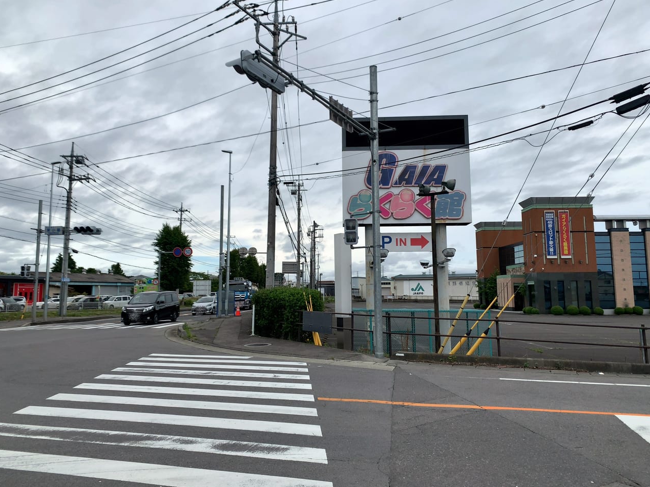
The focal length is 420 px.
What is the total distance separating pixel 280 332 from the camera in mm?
16624

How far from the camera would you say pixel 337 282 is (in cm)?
1761

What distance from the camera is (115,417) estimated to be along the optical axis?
21.4 ft

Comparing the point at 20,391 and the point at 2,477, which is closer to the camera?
the point at 2,477

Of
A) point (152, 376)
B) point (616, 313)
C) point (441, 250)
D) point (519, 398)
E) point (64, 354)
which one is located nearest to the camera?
point (519, 398)

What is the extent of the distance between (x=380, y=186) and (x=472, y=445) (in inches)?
572

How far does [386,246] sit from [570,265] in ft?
102

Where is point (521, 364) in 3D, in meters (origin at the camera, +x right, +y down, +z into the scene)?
(5.15, 3.17, 11.05)

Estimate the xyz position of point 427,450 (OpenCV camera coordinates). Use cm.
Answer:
(127, 256, 522)

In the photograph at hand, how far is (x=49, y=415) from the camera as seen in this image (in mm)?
6677

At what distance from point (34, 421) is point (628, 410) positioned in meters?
9.41

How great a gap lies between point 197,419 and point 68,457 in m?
1.79

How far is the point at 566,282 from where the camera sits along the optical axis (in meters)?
40.6

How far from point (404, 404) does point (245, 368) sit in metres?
4.70

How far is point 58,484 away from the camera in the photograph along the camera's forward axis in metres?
4.32

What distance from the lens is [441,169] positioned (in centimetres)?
1848

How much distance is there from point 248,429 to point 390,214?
1376 cm

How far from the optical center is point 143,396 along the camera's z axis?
7781 millimetres

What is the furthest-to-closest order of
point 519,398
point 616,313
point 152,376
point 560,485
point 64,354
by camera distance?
point 616,313 → point 64,354 → point 152,376 → point 519,398 → point 560,485

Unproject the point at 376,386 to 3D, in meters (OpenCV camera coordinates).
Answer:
(1.05, 2.93, 8.66)

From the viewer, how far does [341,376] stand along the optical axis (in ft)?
31.7
